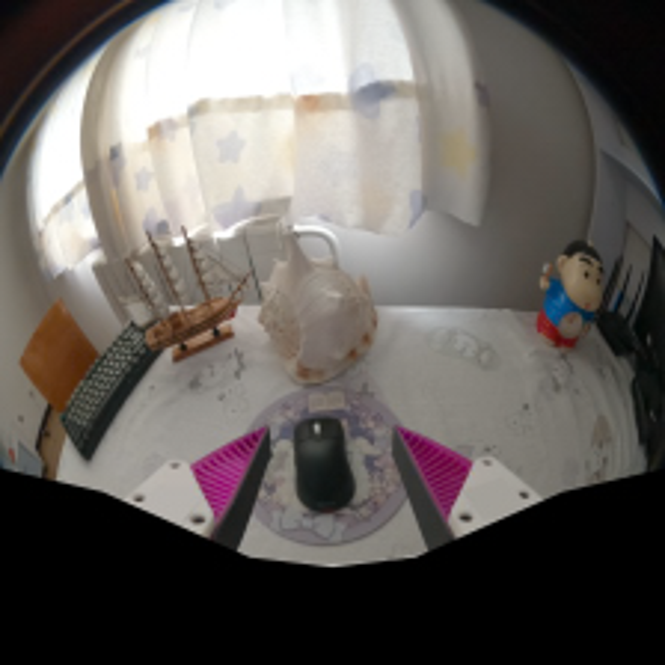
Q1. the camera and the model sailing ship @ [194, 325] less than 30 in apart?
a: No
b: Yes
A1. b

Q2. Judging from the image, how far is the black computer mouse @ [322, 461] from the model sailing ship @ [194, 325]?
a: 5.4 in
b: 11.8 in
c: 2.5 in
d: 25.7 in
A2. b

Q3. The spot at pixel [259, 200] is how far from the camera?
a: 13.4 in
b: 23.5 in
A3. b

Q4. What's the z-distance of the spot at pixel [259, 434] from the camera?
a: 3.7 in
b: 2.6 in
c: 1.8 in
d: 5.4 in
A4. d

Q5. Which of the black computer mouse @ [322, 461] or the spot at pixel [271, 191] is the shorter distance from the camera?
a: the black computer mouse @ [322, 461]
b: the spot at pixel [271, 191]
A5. a

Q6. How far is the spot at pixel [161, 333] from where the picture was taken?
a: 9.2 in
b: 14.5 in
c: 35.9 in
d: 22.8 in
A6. b

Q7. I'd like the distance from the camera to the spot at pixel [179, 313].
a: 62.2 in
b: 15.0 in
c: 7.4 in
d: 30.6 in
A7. b

